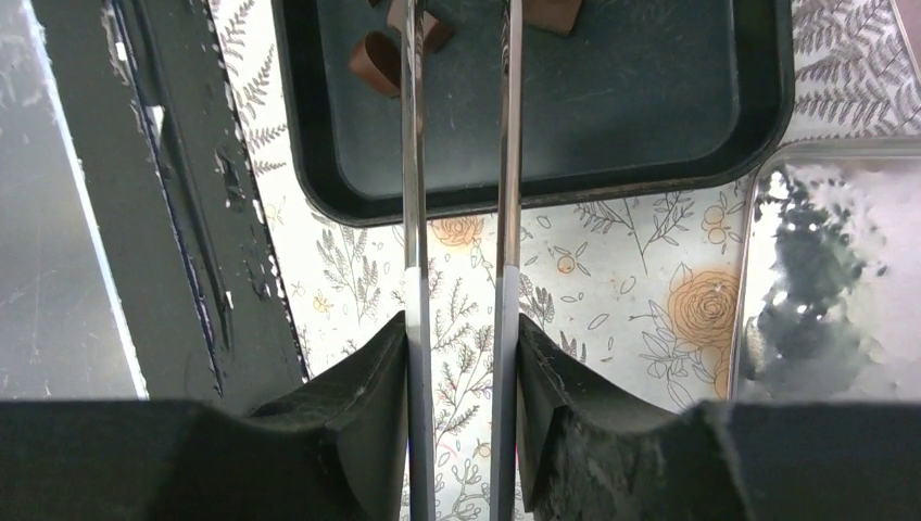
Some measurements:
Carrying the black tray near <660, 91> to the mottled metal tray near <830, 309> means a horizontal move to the right in the frame.
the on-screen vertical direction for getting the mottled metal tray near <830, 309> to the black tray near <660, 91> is up
